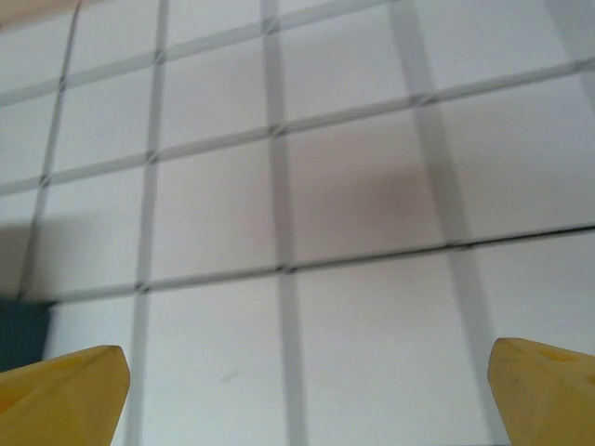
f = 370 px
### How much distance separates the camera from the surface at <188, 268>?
240 mm

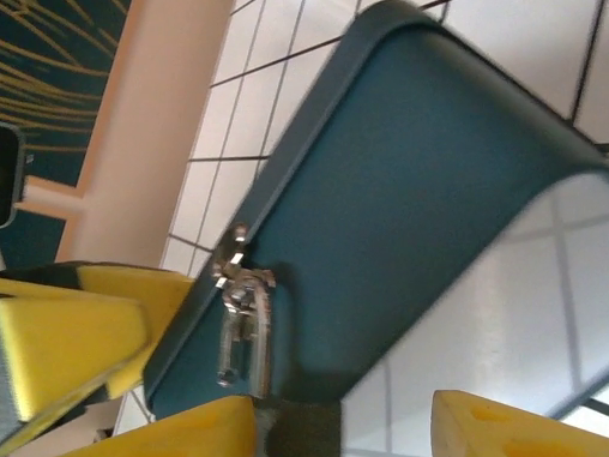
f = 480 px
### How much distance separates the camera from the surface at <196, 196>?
577 mm

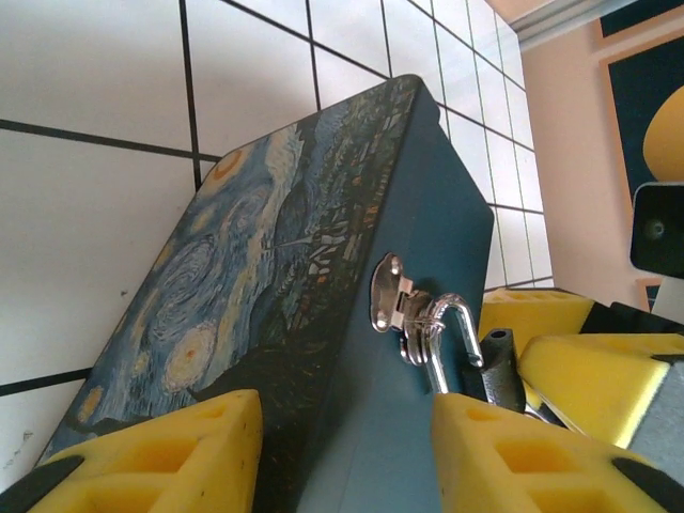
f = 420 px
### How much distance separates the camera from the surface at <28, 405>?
156 mm

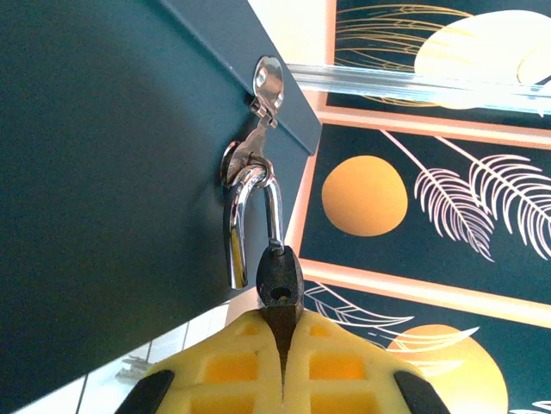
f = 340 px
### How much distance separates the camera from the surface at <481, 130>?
711 mm

